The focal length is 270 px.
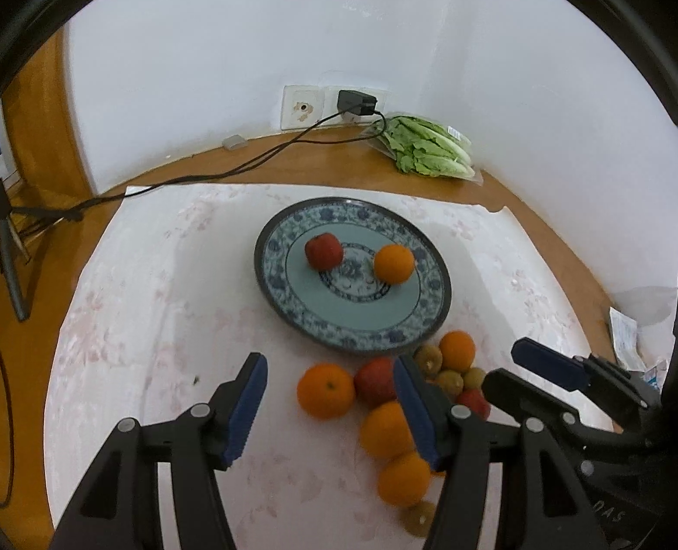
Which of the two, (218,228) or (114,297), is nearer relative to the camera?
(114,297)

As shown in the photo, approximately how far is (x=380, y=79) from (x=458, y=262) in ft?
1.491

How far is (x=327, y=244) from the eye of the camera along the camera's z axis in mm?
213

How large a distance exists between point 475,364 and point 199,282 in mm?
249

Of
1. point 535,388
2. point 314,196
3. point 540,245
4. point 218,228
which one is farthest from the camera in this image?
point 540,245

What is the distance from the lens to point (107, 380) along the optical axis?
0.128 m

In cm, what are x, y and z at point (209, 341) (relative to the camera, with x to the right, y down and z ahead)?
(-9.3, 4.7, 17.1)

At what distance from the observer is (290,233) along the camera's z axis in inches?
9.62

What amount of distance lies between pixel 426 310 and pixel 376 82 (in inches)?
20.20

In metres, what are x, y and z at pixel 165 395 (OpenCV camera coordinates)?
(-0.116, 0.079, 0.138)

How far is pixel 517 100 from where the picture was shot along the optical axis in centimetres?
40.8

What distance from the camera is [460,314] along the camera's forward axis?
0.782ft

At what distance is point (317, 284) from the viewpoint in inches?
8.65

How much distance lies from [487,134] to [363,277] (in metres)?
0.558

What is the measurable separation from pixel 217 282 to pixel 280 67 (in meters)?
0.367

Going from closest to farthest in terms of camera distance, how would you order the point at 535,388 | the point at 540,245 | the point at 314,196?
1. the point at 535,388
2. the point at 314,196
3. the point at 540,245

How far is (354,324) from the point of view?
202 mm

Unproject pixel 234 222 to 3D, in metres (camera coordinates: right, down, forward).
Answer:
(-0.106, -0.055, 0.256)

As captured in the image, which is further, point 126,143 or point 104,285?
point 126,143

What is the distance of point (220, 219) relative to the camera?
255 mm

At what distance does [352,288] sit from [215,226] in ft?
0.492

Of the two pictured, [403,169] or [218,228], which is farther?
[403,169]

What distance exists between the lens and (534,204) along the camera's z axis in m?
0.497
